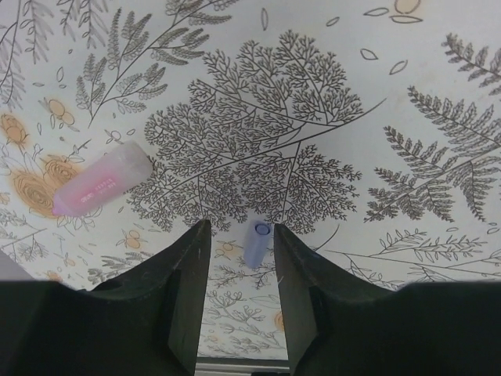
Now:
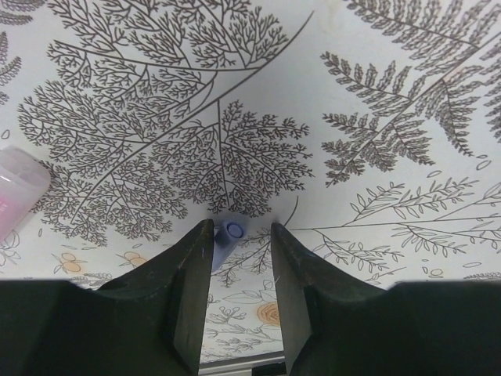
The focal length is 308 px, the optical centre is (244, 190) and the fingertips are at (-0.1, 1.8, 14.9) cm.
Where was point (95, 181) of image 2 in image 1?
[183, 179]
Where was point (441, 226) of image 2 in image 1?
[451, 274]
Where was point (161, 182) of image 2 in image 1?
[235, 191]
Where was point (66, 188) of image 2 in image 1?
[157, 179]
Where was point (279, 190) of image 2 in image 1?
[326, 217]
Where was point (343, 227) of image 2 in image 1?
[369, 257]
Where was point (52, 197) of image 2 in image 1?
[143, 184]
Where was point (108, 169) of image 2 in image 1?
[197, 173]
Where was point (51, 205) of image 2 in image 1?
[139, 190]
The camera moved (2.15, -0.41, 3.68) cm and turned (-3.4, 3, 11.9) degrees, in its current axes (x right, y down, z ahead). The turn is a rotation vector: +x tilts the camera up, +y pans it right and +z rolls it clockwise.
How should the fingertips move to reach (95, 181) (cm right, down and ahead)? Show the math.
Match in image 1: (183, 179)
Lens distortion: small
Without the rotation = (183, 179) rotated by (3.4, -3, -11.9) degrees = (163, 175)
Parallax in x = 163 - 95 = 68 px
Pixels from centre = 163 - 244 = -81 px
Depth = (focal length * move right - pixels from centre * move ahead) / parallax = (308 * 2.15 - (-81) * 3.68) / 68 = (662.2 - (-298.08)) / 68 = 960.28 / 68 = 14.1 cm
Right of the camera = (x - centre x) * depth / focal length = (95 - 244) * 14.1 / 308 = -6.8 cm
Down from the camera = (y - centre y) * depth / focal length = (181 - 190) * 14.1 / 308 = -0.4 cm
From the fingertips = (right, down, depth) - fingertips = (-6.8, -0.4, 14.1) - (-0.1, 1.8, 14.9) = (-6.7, -2.2, -0.8) cm
Would closing now pinch that exact spot? no
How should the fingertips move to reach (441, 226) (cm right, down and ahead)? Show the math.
Match in image 1: (451, 274)
Lens distortion: small
Without the rotation = (451, 274) rotated by (3.4, -3, -11.9) degrees = (437, 212)
Parallax in y = 212 - 226 = -14 px
Pixels from centre = 212 - 190 = 22 px
Depth = (focal length * move down - pixels from centre * move ahead) / parallax = (308 * (-0.41) - 22 * 3.68) / (-14) = (-126.28 - 80.96) / (-14) = -207.24 / (-14) = 14.8 cm
Right of the camera = (x - centre x) * depth / focal length = (441 - 244) * 14.8 / 308 = 9.5 cm
Down from the camera = (y - centre y) * depth / focal length = (226 - 190) * 14.8 / 308 = 1.7 cm
From the fingertips = (right, down, depth) - fingertips = (9.5, 1.7, 14.8) - (-0.1, 1.8, 14.9) = (9.6, -0.1, -0.1) cm
Would closing now pinch that exact spot? no
